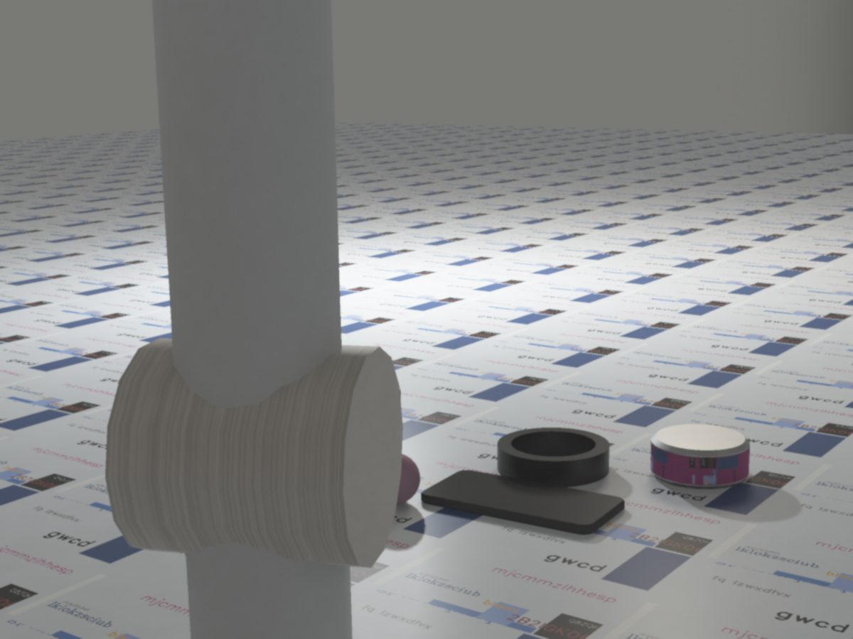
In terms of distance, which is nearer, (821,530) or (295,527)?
(295,527)

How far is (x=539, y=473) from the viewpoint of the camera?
43.23 inches

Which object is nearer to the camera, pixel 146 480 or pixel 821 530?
pixel 146 480

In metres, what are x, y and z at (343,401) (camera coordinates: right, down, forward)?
(-0.038, 0.038, 0.590)

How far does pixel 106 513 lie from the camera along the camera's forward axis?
105.4 centimetres

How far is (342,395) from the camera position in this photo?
0.592 metres

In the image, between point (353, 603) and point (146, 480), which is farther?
point (353, 603)

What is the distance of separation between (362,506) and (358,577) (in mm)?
319

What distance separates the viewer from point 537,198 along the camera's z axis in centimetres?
323.6

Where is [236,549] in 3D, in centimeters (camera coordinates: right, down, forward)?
(-9.2, 11.1, 61.4)

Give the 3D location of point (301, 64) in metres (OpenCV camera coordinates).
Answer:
(-0.057, -0.116, 0.579)

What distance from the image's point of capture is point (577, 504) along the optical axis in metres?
1.033

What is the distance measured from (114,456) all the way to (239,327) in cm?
8.9

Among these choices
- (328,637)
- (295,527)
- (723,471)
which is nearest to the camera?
(295,527)

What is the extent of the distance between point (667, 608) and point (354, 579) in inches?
8.72

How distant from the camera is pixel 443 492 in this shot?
1067 mm

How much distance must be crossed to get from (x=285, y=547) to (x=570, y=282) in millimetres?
1490

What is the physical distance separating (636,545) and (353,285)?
1.163 meters

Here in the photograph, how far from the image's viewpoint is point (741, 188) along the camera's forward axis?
3.380m

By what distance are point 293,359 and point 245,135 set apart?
10.7 centimetres

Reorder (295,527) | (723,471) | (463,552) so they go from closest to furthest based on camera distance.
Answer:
(295,527), (463,552), (723,471)

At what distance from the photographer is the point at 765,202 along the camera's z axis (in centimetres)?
306.6

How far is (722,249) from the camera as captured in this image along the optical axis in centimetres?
236.9
